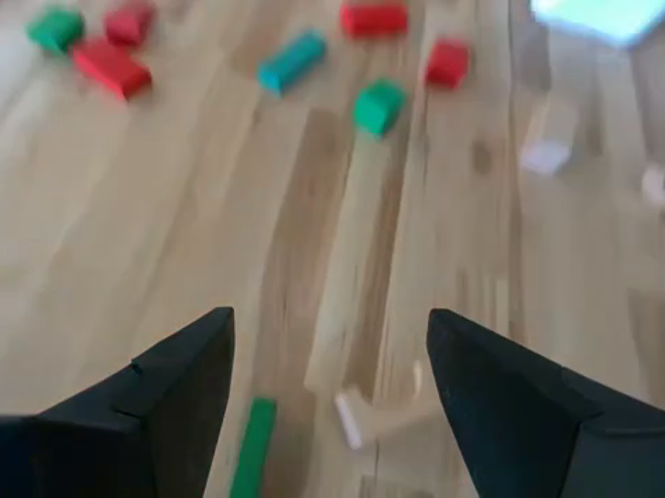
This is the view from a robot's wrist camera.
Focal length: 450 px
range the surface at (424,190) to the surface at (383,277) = 89 millimetres.
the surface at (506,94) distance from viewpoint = 440 millimetres.
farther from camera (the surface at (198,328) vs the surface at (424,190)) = The surface at (424,190).
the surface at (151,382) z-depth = 65 millimetres.
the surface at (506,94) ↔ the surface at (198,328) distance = 432 millimetres.
